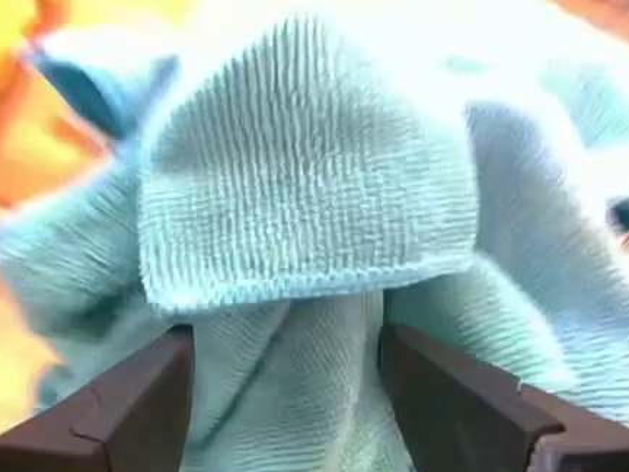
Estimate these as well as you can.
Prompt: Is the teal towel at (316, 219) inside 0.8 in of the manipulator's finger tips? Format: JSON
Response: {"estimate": false}

